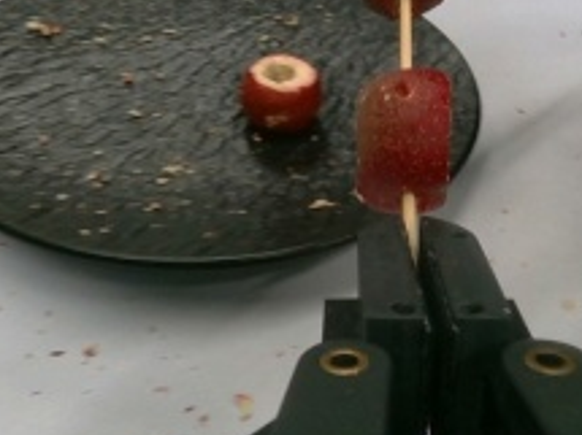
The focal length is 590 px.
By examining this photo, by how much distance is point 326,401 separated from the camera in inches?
2.53

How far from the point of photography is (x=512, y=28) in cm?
32.3

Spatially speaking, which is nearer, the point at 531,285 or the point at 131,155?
the point at 531,285

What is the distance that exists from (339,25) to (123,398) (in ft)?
0.649

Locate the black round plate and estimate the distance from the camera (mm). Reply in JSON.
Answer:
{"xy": [50, 114], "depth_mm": 227}

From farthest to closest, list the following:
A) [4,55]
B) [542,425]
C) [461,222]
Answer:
[4,55]
[461,222]
[542,425]

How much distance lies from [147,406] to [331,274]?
6.8 cm

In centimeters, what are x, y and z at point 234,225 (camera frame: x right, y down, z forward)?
(-1.7, 0.3, 18.1)

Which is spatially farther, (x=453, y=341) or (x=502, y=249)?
(x=502, y=249)

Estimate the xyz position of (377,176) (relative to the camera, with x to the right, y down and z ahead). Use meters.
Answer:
(0.016, -0.008, 0.110)

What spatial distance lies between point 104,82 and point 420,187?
177 mm

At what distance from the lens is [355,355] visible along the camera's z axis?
2.86 inches

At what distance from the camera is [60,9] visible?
27.2cm

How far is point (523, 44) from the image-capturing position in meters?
0.310

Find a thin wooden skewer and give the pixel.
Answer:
[407,33]

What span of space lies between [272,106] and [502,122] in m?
0.107

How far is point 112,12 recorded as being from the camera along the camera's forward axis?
0.279 metres

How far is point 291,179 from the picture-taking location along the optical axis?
0.207m

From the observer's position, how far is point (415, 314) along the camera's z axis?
3.06 inches
